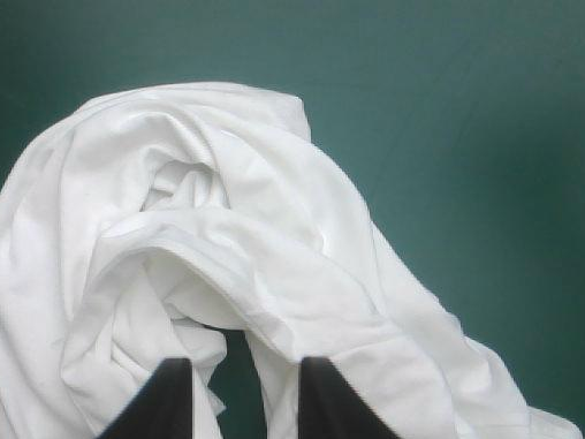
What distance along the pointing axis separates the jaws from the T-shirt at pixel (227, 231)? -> About 17.0 cm
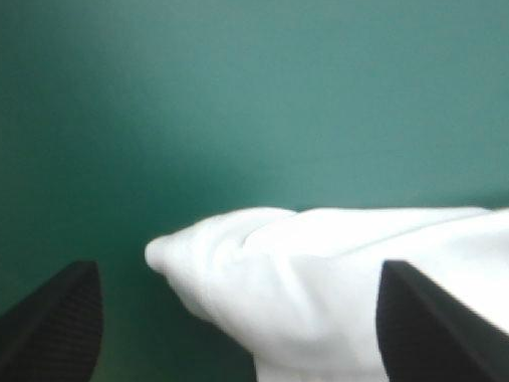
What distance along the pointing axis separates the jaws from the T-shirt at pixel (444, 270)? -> About 4.6 cm
